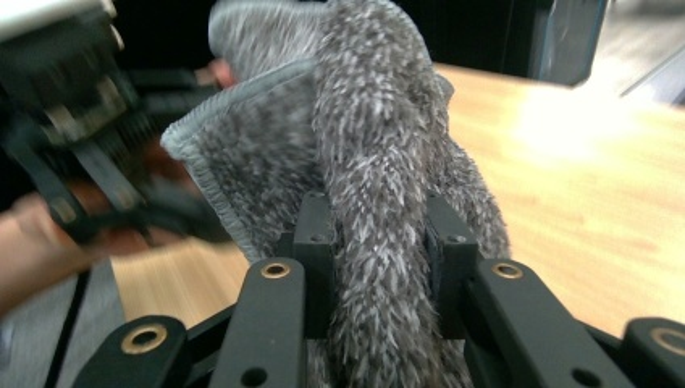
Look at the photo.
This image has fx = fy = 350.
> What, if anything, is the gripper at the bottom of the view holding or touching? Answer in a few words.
a grey fluffy cloth
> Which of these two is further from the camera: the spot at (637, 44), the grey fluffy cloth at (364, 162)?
The spot at (637, 44), it's more distant.
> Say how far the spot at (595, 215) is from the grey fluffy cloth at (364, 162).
About 30.2 centimeters apart.
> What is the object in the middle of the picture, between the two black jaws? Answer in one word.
cloth
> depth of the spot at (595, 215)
The camera is 30.0 centimeters from the spot at (595, 215).
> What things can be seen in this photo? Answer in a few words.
grey fluffy cloth, wooden table, two black grippers, a person's hand and arm
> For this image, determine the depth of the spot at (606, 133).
The depth is 39.2 centimeters.
